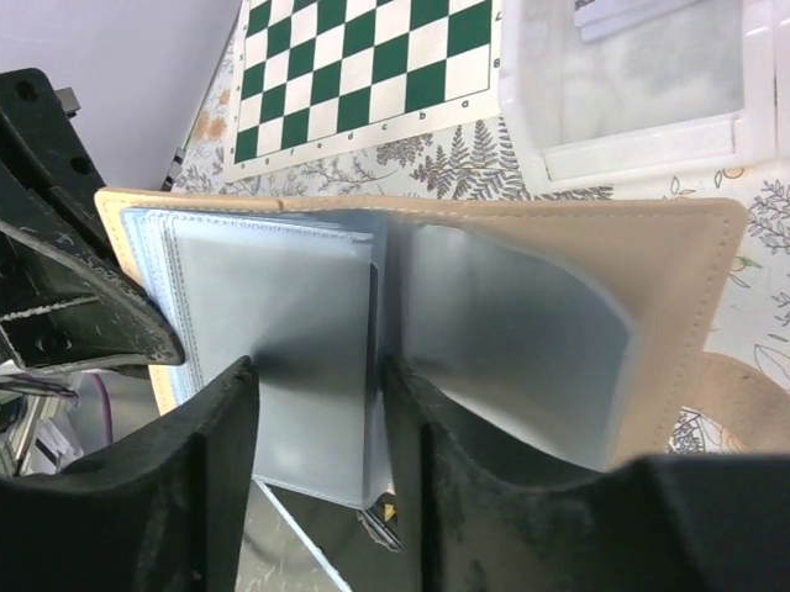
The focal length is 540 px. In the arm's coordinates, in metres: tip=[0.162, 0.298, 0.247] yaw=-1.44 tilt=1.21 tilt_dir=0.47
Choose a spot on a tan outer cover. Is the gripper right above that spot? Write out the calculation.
Tan outer cover: at (654, 247)
Spot straight below the gripper: (320, 367)
Error right in the image ≈ 0.082 m
Error up in the image ≈ 0.019 m
Image right, in the arm's axes = (cos(yaw), sin(yaw)) = (cos(-1.44), sin(-1.44)) = (0.130, -0.991)
Image up, in the arm's axes = (-sin(yaw), cos(yaw)) = (0.991, 0.130)
Move = error right × image right + error up × image up = 0.082 × (0.130, -0.991) + 0.019 × (0.991, 0.130) = (0.029, -0.079) m
New position = tip + move = (0.162, 0.298) + (0.029, -0.079) = (0.191, 0.219) m
Distance to move = √(0.029² + (-0.079)²) = 0.084 m
Lined up (within 0.02 m)? 0.084 ≥ 0.02, so no
